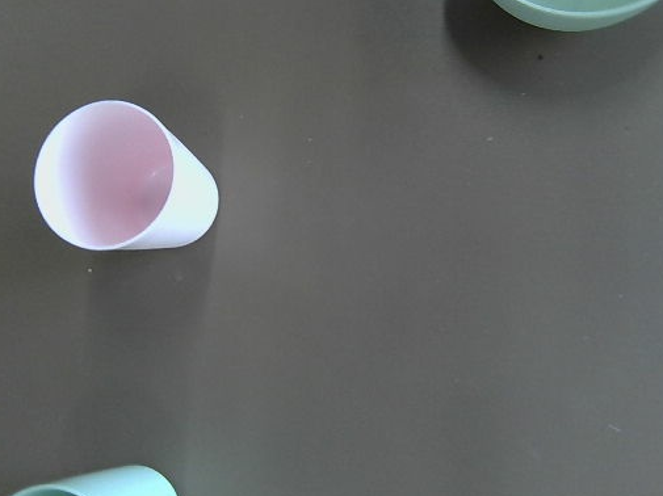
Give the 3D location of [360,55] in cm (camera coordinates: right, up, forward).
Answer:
(1.8, 12.0, 37.6)

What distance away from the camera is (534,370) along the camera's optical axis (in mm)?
335

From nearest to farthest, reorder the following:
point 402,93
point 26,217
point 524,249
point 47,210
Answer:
point 47,210 < point 524,249 < point 402,93 < point 26,217

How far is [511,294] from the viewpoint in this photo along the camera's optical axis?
0.34 m

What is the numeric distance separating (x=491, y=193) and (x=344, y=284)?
10.2 cm

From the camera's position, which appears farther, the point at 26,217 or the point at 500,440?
the point at 26,217

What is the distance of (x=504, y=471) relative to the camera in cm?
33.2

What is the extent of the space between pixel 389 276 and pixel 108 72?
23.2 cm

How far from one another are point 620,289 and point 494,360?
80 mm

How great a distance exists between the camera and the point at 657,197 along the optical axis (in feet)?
1.09

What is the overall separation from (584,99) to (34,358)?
0.37m

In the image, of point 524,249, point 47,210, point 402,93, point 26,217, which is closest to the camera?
point 47,210

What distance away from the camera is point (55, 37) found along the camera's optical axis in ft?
1.38

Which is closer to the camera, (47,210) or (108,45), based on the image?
(47,210)

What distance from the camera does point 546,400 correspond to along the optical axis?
33.2 cm

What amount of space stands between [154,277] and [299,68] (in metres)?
0.16

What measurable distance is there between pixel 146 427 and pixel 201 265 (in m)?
0.10

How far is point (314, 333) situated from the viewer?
36.2 centimetres

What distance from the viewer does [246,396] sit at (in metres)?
0.37

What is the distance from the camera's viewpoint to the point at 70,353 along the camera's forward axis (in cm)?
39.1

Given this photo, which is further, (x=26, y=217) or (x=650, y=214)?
(x=26, y=217)

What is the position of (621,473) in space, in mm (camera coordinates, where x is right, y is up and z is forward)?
(155, -121, 321)

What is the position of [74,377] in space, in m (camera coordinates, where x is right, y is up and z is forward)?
(-0.159, -0.080, 0.389)
